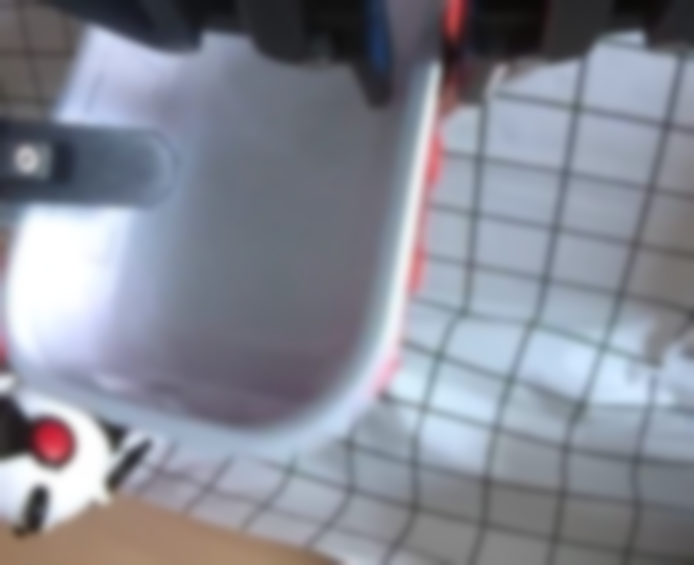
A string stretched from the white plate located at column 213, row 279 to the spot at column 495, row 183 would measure 219 millimetres.
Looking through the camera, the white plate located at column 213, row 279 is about 163 millimetres away.
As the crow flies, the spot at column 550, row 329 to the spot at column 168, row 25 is 330 millimetres.
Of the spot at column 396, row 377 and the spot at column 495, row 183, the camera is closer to the spot at column 495, row 183.
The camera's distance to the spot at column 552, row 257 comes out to 354 millimetres.
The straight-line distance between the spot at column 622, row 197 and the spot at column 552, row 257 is 57 millimetres.
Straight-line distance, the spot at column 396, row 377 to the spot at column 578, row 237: 142 millimetres.
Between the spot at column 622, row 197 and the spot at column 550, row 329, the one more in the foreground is the spot at column 622, row 197.
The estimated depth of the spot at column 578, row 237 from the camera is 340 millimetres.
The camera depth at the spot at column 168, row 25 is 85 millimetres.
